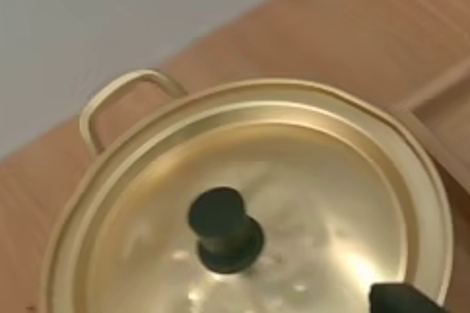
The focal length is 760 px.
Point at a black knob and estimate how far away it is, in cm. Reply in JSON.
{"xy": [230, 236], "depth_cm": 27.7}
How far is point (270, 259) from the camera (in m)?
0.289
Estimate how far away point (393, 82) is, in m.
0.425
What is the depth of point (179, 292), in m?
0.291
